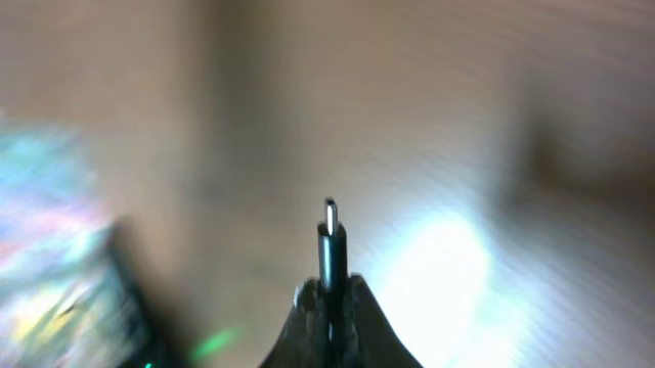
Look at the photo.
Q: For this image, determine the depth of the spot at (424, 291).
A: 5 inches.
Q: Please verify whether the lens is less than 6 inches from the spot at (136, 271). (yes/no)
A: No.
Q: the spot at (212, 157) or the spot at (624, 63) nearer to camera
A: The spot at (624, 63).
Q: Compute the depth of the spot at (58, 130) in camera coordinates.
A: 17 inches.
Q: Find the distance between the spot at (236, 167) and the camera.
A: 8 inches.
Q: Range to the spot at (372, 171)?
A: 6 inches.
